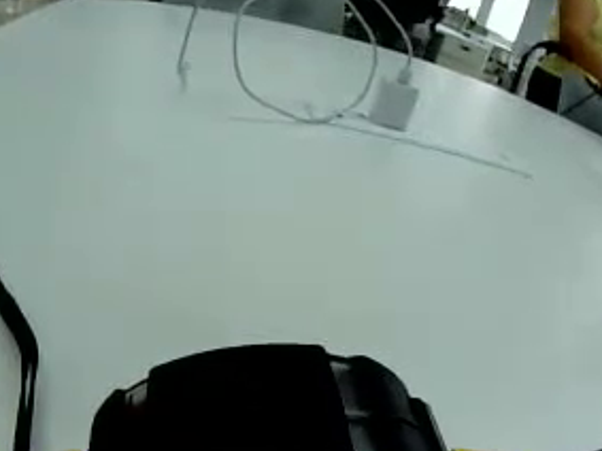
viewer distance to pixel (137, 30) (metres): 0.617
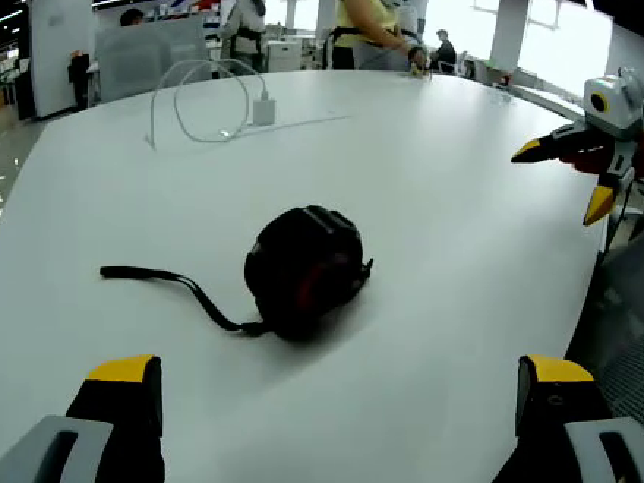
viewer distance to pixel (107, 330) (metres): 0.212
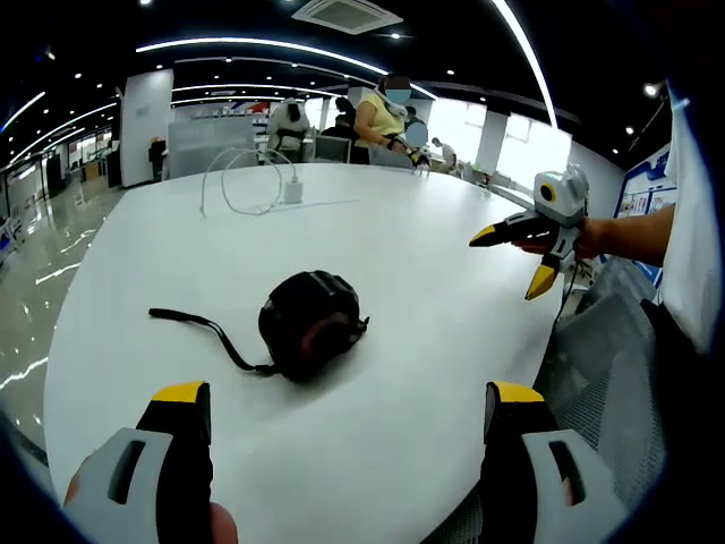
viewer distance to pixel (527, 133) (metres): 3.619
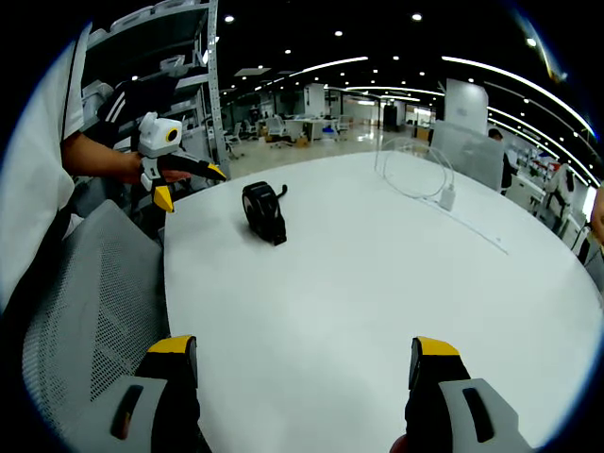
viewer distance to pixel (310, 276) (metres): 0.265
